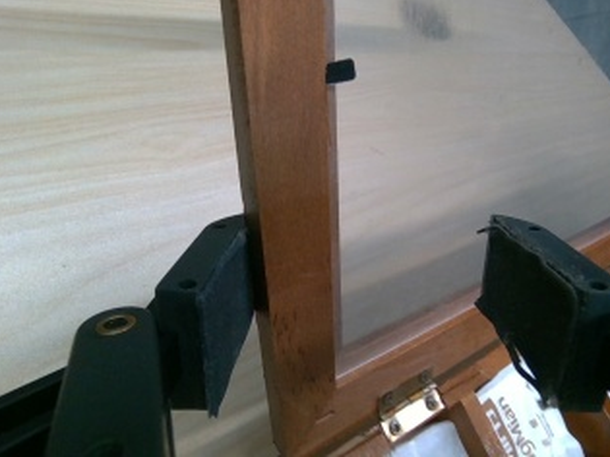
The hinge @ x=413, y=403 has a width of 1.3 cm.
